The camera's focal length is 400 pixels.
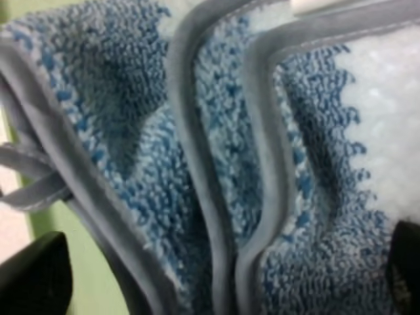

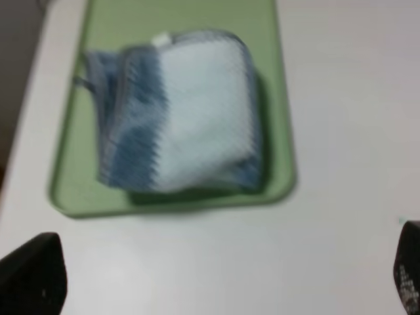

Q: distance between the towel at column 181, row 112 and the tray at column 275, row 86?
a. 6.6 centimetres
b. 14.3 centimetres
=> b.
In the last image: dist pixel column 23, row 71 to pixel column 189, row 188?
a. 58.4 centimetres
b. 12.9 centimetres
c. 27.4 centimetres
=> a.
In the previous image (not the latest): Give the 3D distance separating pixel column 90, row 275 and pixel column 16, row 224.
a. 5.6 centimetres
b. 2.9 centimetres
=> a.
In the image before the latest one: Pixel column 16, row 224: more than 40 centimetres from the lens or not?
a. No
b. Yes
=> a.
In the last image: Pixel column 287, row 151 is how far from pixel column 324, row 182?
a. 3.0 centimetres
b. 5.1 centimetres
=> b.
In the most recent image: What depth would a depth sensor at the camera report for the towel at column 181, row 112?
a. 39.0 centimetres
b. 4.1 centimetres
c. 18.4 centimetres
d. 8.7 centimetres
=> a.
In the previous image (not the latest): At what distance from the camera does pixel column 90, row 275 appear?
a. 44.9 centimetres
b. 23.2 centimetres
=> b.
